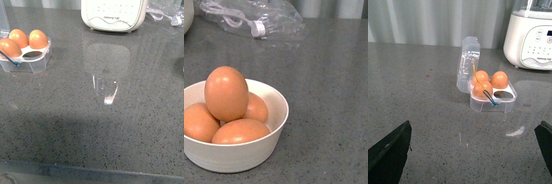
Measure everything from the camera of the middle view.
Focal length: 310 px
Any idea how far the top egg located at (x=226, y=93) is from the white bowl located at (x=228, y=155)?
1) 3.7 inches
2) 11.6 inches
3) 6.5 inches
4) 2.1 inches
4
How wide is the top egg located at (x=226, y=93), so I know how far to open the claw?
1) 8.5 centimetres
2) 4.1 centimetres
2
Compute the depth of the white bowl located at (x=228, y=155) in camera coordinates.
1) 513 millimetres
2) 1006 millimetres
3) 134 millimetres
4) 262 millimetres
4
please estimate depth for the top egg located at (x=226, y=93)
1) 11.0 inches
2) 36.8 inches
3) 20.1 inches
1
